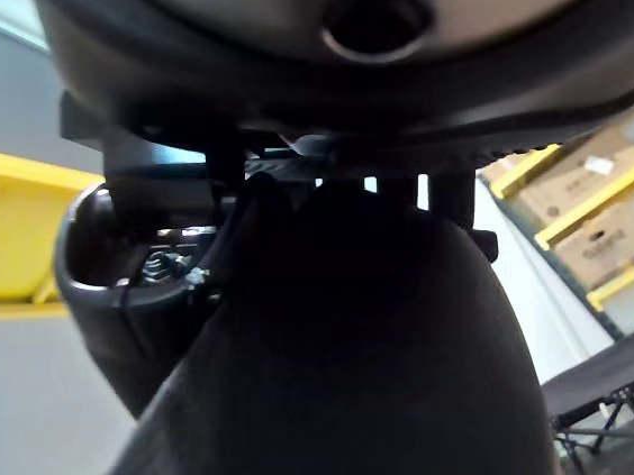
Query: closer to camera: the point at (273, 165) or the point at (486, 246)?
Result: The point at (273, 165)
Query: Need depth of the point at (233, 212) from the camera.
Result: Approx. 69 mm
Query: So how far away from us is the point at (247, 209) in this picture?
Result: Approx. 70 mm
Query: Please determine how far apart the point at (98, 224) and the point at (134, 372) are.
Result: Approx. 31 mm
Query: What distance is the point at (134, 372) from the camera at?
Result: Approx. 64 mm
